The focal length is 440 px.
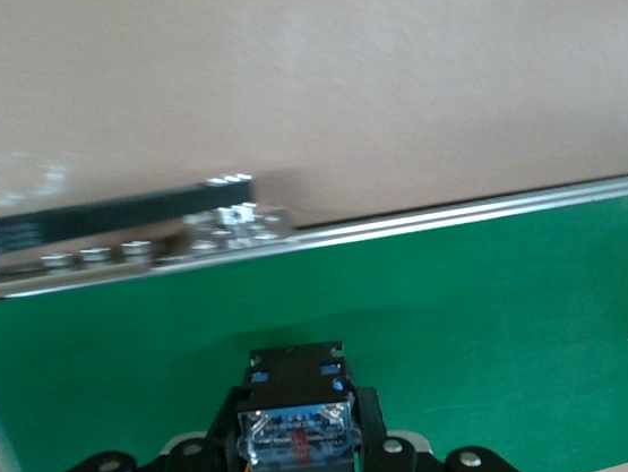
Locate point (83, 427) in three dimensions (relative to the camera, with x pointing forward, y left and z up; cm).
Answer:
(17.7, 9.2, -7.7)

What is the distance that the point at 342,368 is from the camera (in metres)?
0.146

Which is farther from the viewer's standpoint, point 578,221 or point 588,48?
point 588,48

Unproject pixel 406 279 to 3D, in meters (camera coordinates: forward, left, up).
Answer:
(0.178, -0.038, -0.018)

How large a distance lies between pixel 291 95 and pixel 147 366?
0.143 m

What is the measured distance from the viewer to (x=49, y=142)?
0.701 ft

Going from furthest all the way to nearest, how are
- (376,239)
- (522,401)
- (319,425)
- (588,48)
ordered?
(588,48) → (522,401) → (376,239) → (319,425)

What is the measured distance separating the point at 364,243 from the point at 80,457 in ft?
0.477

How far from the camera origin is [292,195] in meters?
0.236

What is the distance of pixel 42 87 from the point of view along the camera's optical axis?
20.8 centimetres

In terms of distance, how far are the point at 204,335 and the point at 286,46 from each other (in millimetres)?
143

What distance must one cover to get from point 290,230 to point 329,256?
0.059 metres

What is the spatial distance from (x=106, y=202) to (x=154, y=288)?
0.151ft

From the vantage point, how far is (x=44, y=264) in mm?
170

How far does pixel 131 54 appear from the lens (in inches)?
8.25

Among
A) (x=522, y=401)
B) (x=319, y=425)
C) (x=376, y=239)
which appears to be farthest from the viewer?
(x=522, y=401)

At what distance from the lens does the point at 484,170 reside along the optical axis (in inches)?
9.80

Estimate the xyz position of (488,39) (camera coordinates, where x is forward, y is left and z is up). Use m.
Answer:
(0.231, -0.093, 0.105)

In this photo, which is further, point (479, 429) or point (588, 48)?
point (588, 48)

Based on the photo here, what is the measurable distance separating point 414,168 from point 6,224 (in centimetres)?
18.9

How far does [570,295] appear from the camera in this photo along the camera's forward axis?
0.191 m

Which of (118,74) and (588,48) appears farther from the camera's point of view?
(588,48)

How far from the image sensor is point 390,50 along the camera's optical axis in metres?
0.225
